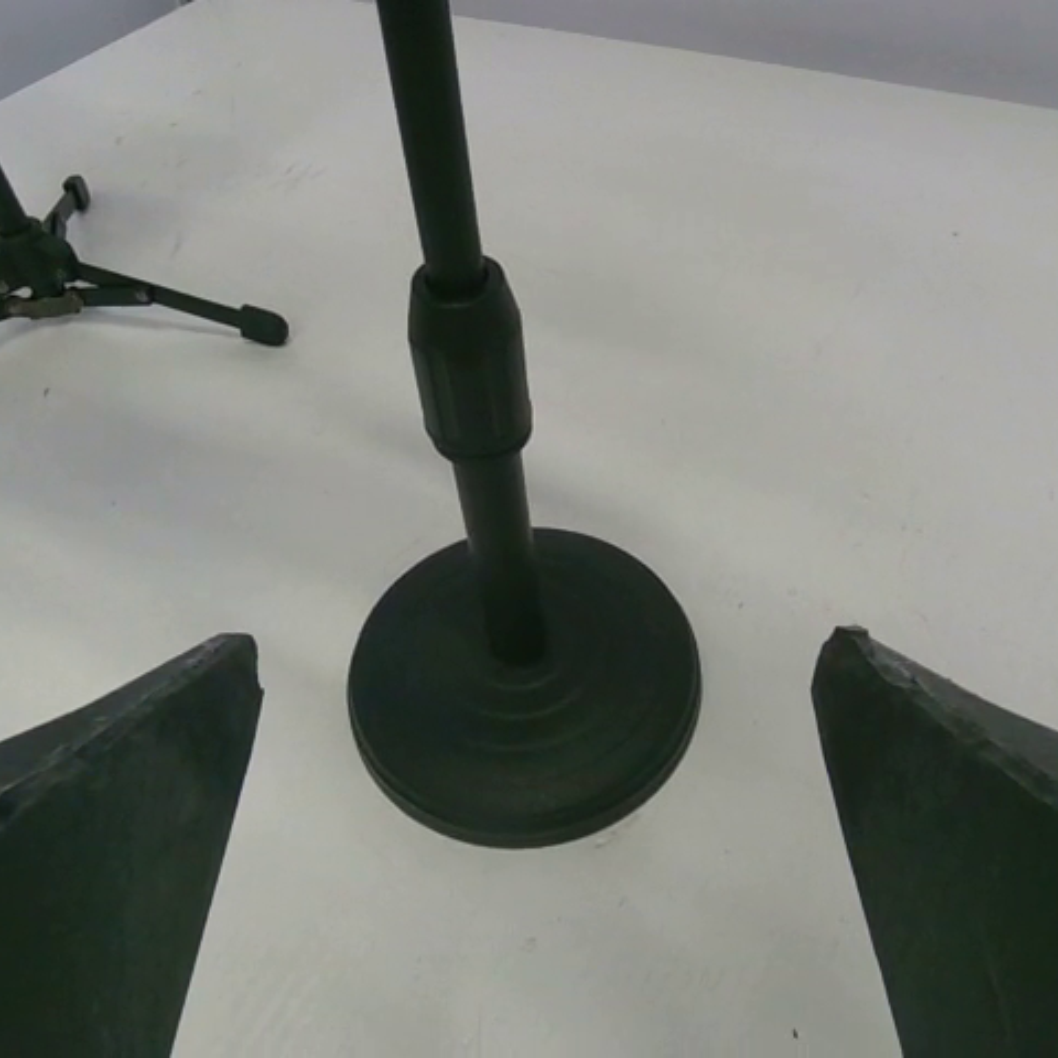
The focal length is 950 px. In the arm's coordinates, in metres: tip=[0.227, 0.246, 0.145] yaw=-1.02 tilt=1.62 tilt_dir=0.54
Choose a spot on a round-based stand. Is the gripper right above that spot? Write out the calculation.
Round-based stand: pixel (514, 754)
Going straight down, the gripper lands at: (597, 948)
Gap right in the picture ~ -0.022 m
Gap up in the picture ~ 0.051 m
Picture right, in the arm's axes = (cos(yaw), sin(yaw)) = (cos(-1.02), sin(-1.02)) = (0.523, -0.852)
Picture up, in the arm's axes = (-sin(yaw), cos(yaw)) = (0.852, 0.523)
Move = gap right * picture right + gap up * picture up = -0.022 * (0.523, -0.852) + 0.051 * (0.852, 0.523) = (0.032, 0.045) m
New position = tip + move = (0.227, 0.246) + (0.032, 0.045) = (0.259, 0.291) m
Length of the move = sqrt(0.032**2 + 0.045**2) = 0.055 m
Lined up (within 0.02 m)? 0.055 >= 0.02, so no
